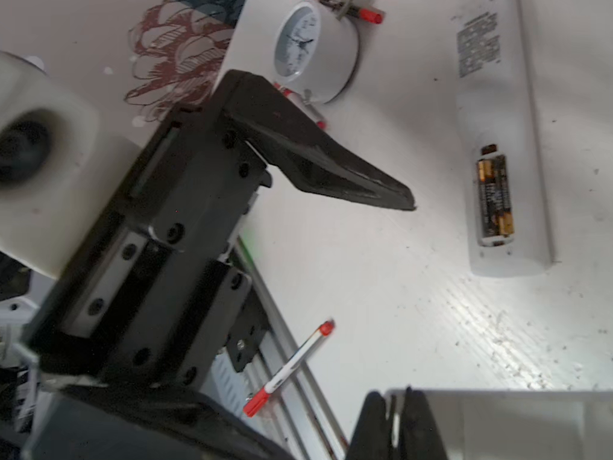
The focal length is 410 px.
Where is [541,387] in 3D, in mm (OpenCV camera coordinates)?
(136, 86, 223)

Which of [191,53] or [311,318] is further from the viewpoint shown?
[191,53]

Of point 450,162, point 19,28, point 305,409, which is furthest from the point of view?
point 19,28

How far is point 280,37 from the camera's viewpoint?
406 mm

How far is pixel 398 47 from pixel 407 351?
23.5cm

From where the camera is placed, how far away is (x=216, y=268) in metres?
0.20

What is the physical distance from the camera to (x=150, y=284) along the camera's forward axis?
18.0cm

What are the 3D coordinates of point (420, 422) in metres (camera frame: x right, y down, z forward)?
(0.023, 0.035, 0.082)

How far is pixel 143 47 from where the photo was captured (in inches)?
25.34

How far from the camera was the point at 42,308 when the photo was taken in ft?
0.54

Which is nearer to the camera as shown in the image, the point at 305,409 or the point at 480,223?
the point at 480,223

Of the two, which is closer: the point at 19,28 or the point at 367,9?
the point at 367,9

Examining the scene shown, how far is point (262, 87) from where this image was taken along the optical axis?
0.17 metres

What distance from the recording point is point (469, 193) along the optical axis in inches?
9.97

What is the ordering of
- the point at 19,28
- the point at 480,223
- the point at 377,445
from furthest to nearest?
the point at 19,28, the point at 480,223, the point at 377,445

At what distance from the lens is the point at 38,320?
0.16 metres

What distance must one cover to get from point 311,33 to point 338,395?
11.96 inches

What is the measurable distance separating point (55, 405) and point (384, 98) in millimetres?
288

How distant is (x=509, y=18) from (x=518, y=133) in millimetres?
76

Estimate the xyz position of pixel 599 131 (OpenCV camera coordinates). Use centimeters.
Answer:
(16.6, -5.2, 19.8)

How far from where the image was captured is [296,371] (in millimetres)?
412

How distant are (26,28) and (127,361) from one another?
0.57 metres
